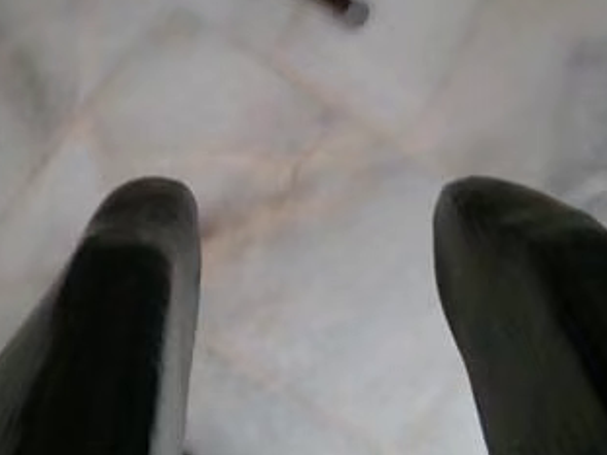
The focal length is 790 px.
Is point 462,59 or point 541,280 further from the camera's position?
point 462,59

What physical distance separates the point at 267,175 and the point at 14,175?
233 millimetres

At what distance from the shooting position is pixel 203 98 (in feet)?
2.36

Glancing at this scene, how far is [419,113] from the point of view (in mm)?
728

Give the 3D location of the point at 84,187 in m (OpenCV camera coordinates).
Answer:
(-0.199, -0.036, 0.698)

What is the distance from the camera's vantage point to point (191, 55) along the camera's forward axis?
0.73 meters

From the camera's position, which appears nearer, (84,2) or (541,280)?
(541,280)

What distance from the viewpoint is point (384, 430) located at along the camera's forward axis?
0.67 m

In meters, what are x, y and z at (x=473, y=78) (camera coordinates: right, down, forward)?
(0.157, -0.139, 0.742)

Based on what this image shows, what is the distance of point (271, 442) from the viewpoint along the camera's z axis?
2.176 feet

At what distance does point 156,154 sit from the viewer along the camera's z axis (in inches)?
27.85

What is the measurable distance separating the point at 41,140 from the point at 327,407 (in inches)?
13.72

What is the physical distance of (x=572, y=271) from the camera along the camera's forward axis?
0.07 meters

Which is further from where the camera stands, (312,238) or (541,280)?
(312,238)

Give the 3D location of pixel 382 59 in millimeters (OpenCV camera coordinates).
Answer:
(73, -158, 739)

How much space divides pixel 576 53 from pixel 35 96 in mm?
515

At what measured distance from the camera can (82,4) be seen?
2.425 ft

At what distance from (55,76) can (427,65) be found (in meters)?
0.35

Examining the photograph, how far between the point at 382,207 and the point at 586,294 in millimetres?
637

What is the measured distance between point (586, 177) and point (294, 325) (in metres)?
0.29

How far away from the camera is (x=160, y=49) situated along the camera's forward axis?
2.391 feet
